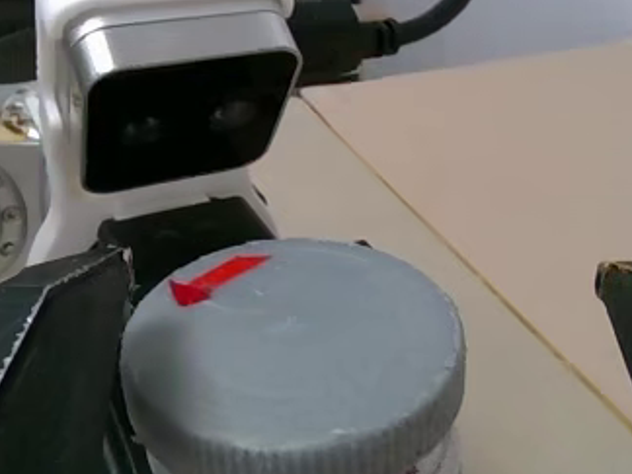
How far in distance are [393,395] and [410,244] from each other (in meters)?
0.390

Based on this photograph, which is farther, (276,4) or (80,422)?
(276,4)

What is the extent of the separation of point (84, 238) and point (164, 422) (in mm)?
85

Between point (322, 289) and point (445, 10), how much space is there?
0.285 feet

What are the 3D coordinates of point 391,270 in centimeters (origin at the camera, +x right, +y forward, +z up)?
(1.2, 12.4, -0.5)

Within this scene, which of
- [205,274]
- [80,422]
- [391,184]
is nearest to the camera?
[80,422]

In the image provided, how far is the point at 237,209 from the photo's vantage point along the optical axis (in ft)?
0.597

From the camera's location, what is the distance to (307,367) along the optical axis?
0.104 m

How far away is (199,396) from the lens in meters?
0.101

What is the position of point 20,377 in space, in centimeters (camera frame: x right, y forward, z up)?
(-2.6, 6.6, -1.2)

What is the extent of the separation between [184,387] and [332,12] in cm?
9.5

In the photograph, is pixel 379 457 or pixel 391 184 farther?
pixel 391 184

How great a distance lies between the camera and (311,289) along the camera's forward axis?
4.74 inches

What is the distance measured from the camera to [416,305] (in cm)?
11.5

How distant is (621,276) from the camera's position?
0.319ft

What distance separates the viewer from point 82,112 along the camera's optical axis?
0.447ft

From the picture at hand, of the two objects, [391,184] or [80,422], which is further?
[391,184]

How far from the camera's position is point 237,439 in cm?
9.4

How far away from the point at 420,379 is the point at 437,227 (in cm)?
40.5

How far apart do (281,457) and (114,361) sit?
2.3cm

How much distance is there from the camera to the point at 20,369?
6.7cm

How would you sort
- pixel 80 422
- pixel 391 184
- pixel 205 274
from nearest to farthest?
pixel 80 422, pixel 205 274, pixel 391 184

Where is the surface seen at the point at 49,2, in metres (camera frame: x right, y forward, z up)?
(-0.047, 0.133, 0.041)
